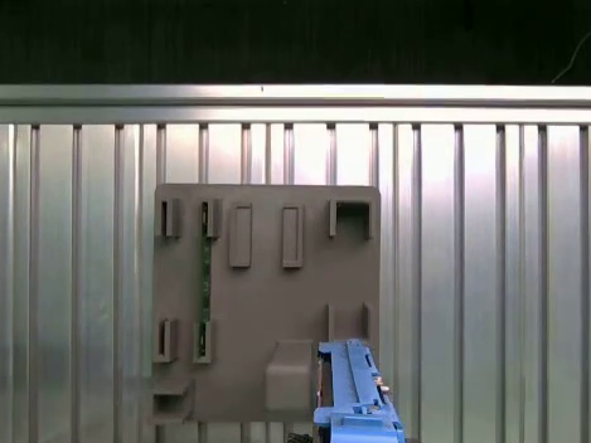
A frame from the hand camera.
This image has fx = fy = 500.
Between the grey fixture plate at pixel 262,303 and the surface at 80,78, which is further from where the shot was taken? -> the surface at 80,78
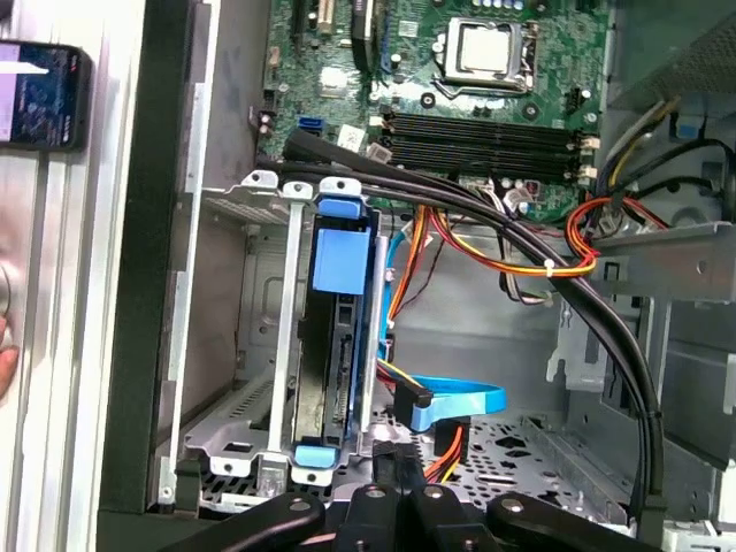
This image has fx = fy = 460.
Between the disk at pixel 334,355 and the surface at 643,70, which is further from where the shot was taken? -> the surface at 643,70
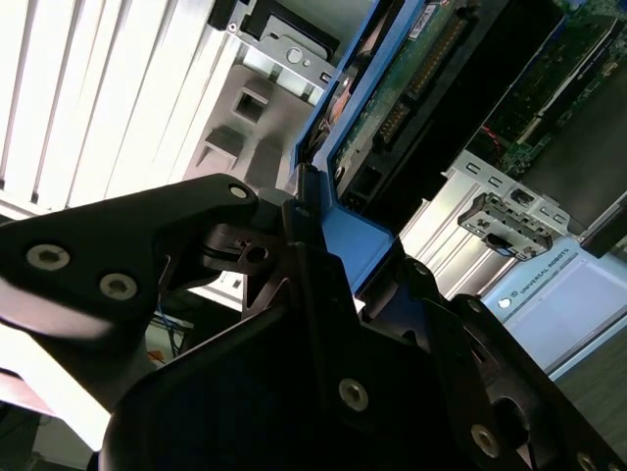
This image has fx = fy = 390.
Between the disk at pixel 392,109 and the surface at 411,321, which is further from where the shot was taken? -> the disk at pixel 392,109
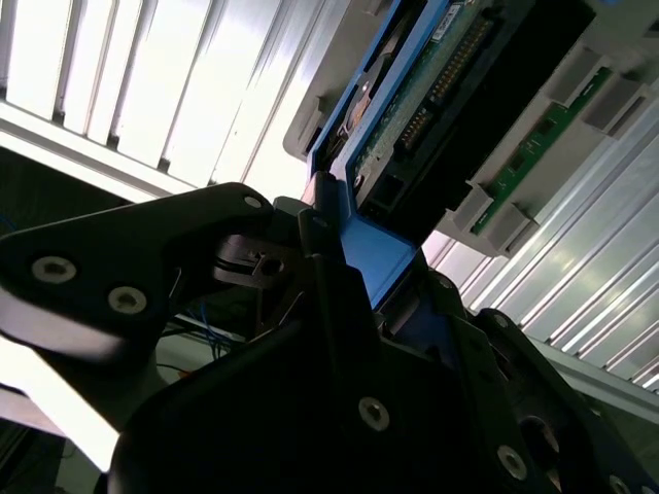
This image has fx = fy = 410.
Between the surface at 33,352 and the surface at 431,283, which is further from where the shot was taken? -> the surface at 431,283
